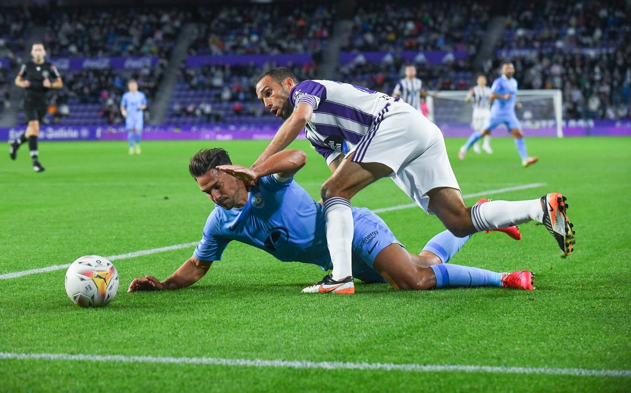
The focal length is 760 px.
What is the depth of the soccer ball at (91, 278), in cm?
434.4
